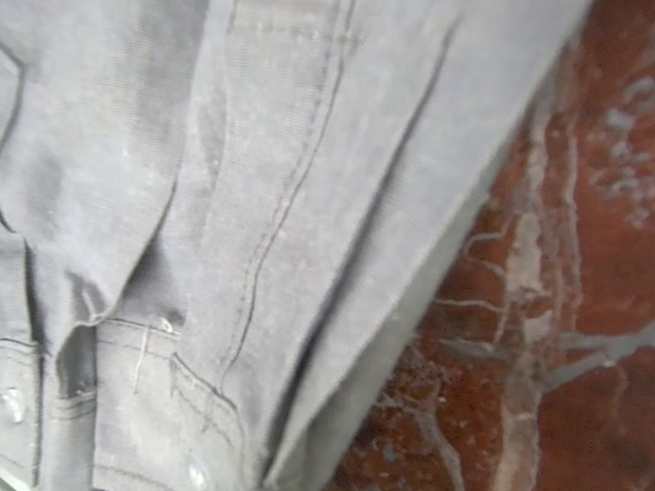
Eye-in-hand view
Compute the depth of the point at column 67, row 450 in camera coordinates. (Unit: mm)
~120 millimeters
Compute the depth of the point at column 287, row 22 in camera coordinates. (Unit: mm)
~88 millimeters
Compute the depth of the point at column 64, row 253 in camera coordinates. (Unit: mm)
~113 millimeters
